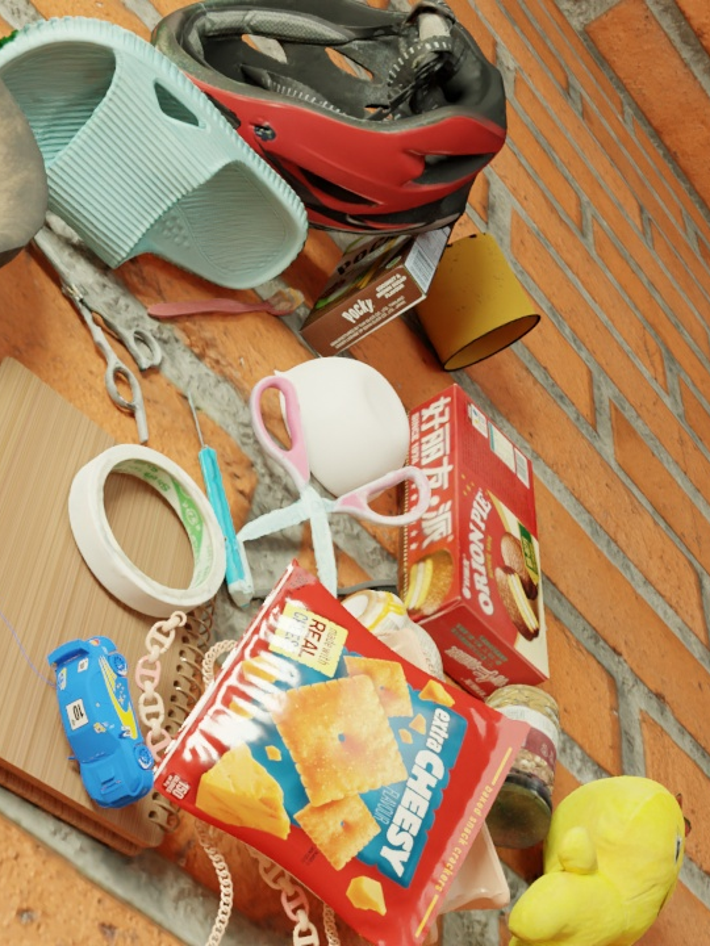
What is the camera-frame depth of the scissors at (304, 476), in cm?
79.6
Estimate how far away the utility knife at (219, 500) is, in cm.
73.7
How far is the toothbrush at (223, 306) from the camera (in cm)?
85.2
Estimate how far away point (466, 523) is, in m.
0.904
